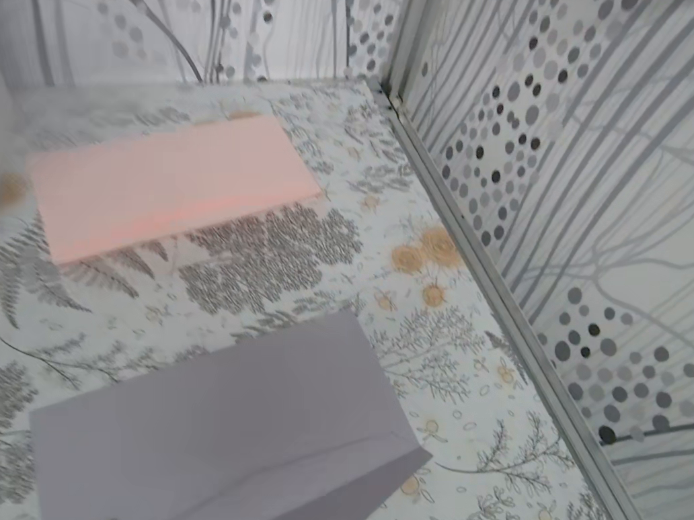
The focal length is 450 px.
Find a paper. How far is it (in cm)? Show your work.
Location: (139, 189)
Opposite edges: (40, 212), (293, 147)
Size in the image = sqrt((293 - 40)**2 + (212 - 147)**2) = 261 px
Real size ~ 21.7 cm
Depth = focal length * real size / size in the image = 450 * 21.7 / 261 = 37.4 cm
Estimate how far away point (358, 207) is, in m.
0.414
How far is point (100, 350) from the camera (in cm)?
29.8
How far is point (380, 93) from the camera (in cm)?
54.9
